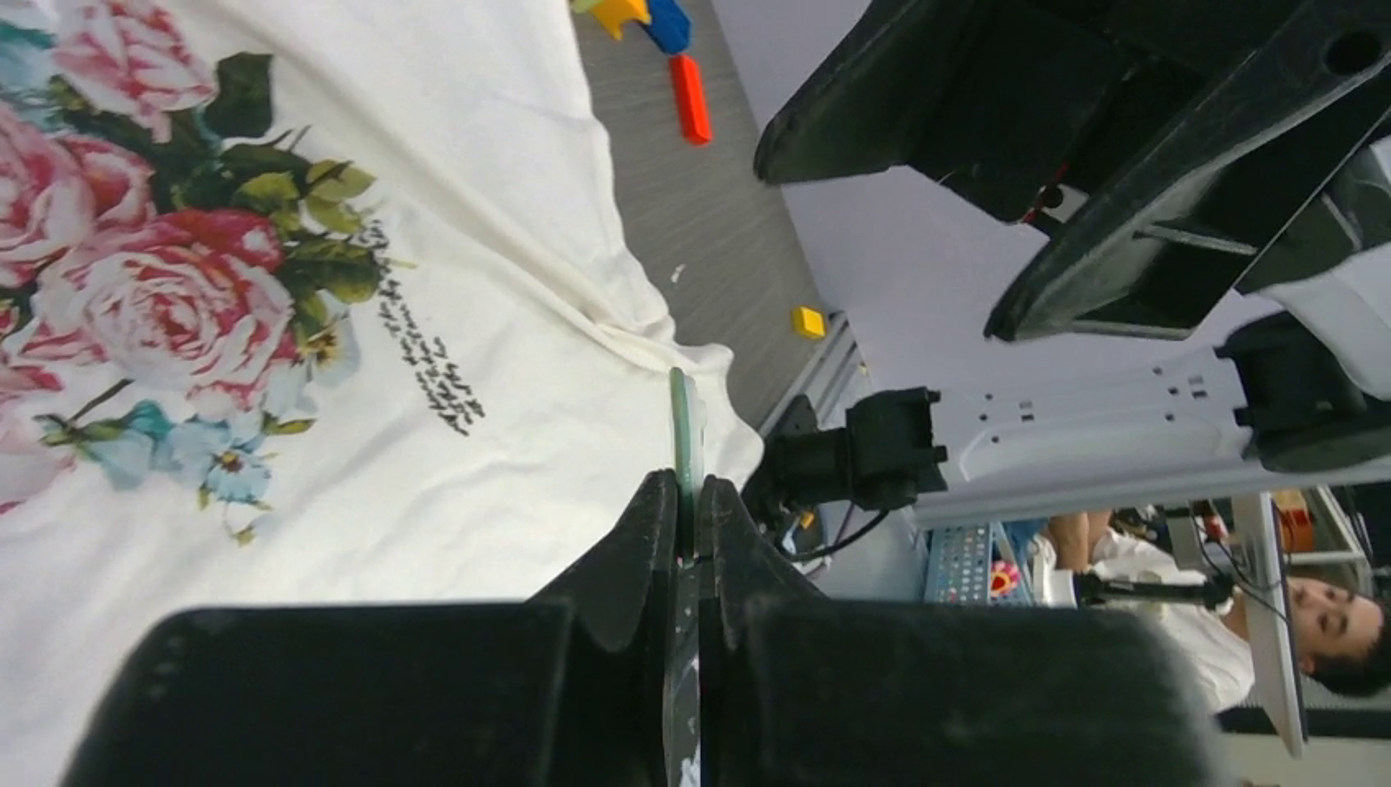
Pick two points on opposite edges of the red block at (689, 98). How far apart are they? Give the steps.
Real size ≈ 8.2 cm
Endpoints: (681, 54), (699, 144)
Size in the image = √((699 − 681)² + (144 − 54)²) = 92 px
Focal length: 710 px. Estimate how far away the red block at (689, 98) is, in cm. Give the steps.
Distance = focal length × real size ÷ size in the image = 710 × 8.2 ÷ 92 = 63.3 cm
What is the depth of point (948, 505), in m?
0.936
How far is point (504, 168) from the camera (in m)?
0.420
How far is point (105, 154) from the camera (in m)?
0.247
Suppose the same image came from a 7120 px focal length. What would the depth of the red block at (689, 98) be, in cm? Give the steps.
Distance = focal length × real size ÷ size in the image = 7120 × 8.2 ÷ 92 = 634.6 cm
